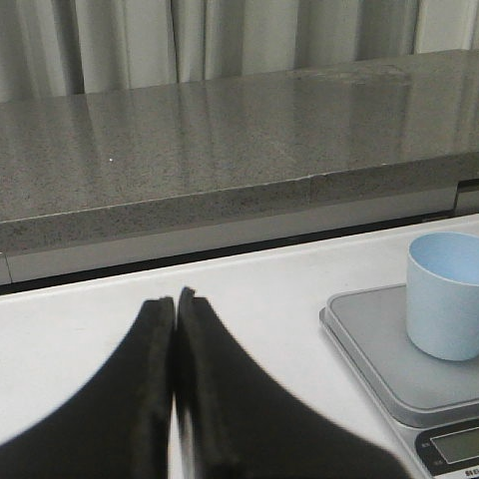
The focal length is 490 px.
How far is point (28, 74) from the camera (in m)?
1.109
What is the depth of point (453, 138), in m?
0.674
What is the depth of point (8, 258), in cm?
56.6
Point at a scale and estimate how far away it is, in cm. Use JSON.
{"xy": [436, 401], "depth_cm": 35.8}
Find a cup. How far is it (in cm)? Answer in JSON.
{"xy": [449, 266], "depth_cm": 40.3}
